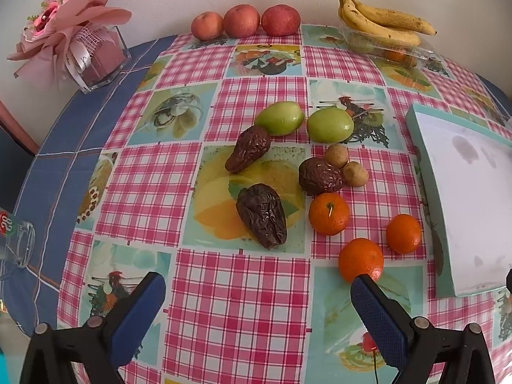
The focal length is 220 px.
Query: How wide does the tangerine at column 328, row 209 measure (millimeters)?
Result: 34 millimeters
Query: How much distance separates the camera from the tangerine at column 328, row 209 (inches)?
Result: 6.6 inches
